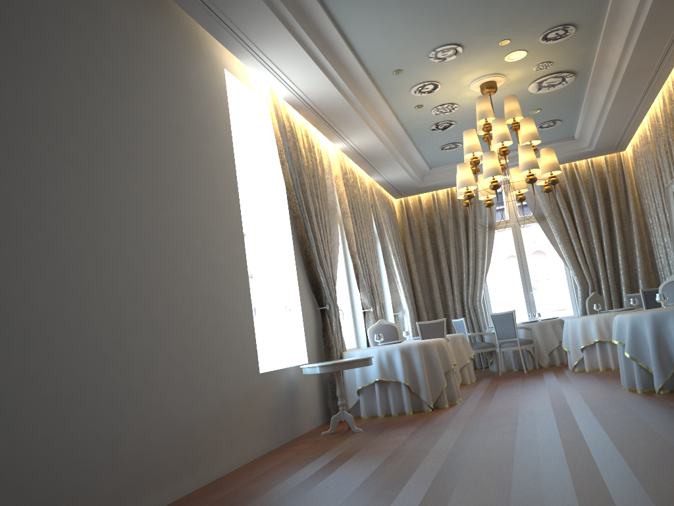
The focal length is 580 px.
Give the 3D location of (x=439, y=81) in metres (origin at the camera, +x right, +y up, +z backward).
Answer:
(1.42, 2.38, -8.11)

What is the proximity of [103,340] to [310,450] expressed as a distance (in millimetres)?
2462

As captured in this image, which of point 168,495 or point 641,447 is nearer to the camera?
point 641,447

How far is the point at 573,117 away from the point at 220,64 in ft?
22.6

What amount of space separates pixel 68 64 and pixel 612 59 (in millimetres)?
7013

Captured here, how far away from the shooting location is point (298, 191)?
24.6 feet

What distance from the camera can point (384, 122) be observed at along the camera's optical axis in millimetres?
9143

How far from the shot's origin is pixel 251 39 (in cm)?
586

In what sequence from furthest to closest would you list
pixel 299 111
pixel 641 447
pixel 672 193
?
1. pixel 672 193
2. pixel 299 111
3. pixel 641 447

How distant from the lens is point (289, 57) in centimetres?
634

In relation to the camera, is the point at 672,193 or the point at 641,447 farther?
the point at 672,193

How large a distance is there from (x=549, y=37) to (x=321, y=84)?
290 centimetres

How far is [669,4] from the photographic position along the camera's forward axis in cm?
634

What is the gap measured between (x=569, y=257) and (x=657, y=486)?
9777 mm

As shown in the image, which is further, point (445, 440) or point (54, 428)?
point (445, 440)

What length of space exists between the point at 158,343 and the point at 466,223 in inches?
392

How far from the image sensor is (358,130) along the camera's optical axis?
28.9ft

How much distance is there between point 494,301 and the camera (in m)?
19.3

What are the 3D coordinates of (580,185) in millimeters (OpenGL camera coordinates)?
(5166, 1433, -12399)

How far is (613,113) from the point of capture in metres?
9.71

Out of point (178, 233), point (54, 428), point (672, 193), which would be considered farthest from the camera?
point (672, 193)

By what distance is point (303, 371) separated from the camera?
6506 millimetres

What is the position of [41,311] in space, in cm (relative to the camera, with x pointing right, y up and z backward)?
(-170, -34, -336)
